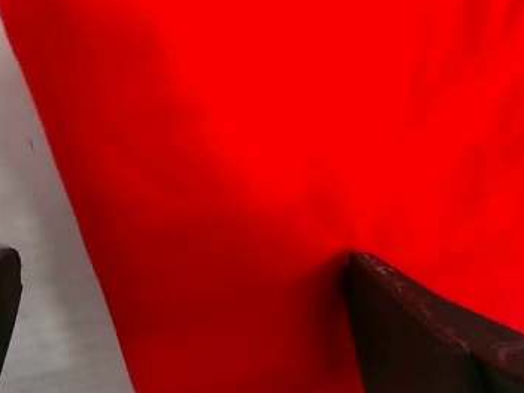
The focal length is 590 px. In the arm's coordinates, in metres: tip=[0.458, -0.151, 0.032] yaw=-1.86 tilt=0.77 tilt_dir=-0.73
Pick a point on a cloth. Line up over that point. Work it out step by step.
Cloth: pixel (362, 88)
Going straight down, the gripper lands at: (179, 264)
Gap right in the picture ≈ 0.045 m
Gap up in the picture ≈ 0.044 m
Picture right, in the arm's axes = (cos(yaw), sin(yaw)) = (cos(-1.86), sin(-1.86)) = (-0.285, -0.958)
Picture up, in the arm's axes = (-sin(yaw), cos(yaw)) = (0.958, -0.285)
Move = gap right * picture right + gap up * picture up = 0.045 * (-0.285, -0.958) + 0.044 * (0.958, -0.285) = (0.029, -0.056) m
Goal = tip + move = (0.458, -0.151) + (0.029, -0.056) = (0.487, -0.207) m
Length of the move = sqrt(0.029^2 + (-0.056)^2) = 0.063 m
Already lined up (within 0.02 m)? 0.063 >= 0.02, so no
